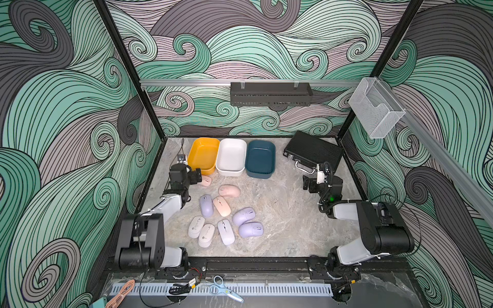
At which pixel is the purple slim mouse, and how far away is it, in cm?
(206, 201), 90.4 cm
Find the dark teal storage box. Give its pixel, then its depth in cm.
(260, 155), 112.9 cm
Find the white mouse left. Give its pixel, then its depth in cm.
(197, 222), 84.9 cm
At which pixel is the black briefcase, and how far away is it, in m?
(309, 151), 1.075 m
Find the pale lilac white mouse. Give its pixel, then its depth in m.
(226, 230), 0.826 m
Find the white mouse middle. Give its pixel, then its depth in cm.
(207, 232), 82.6 cm
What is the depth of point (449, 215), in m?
0.616
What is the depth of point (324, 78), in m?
0.977
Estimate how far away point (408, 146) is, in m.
0.769
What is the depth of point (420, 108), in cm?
71.2
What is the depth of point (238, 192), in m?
0.964
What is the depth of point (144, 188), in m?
1.052
